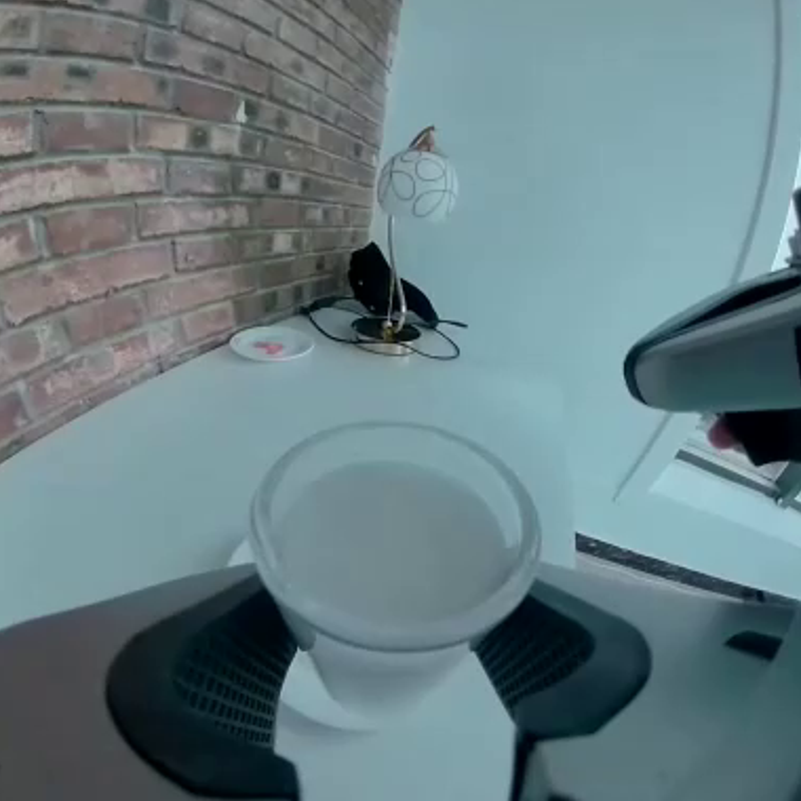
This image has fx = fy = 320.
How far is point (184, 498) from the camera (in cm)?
27.1
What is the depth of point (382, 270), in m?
0.714
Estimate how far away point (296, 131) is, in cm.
47.7
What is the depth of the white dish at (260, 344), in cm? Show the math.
True size ≈ 14.8 cm
Edge pixels: (230, 344), (313, 344)
Size in pixels = 313 - 230 = 83 px
Depth = focal length × true size / size in pixels = 320 × 14.8 / 83 = 57.1 cm
